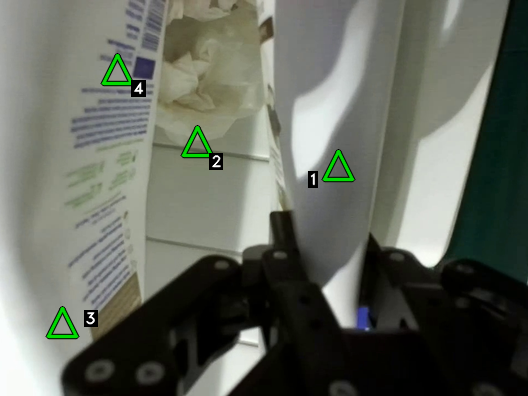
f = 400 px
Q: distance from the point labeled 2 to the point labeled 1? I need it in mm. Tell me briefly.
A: It comes to 167 millimetres.
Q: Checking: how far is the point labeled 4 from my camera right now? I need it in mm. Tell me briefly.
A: Approximately 135 millimetres.
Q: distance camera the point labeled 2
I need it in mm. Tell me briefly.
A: Its depth is about 281 millimetres.
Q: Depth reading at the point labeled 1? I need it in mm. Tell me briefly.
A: Roughly 132 millimetres.
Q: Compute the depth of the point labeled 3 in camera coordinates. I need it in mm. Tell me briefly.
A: Its depth is about 126 millimetres.
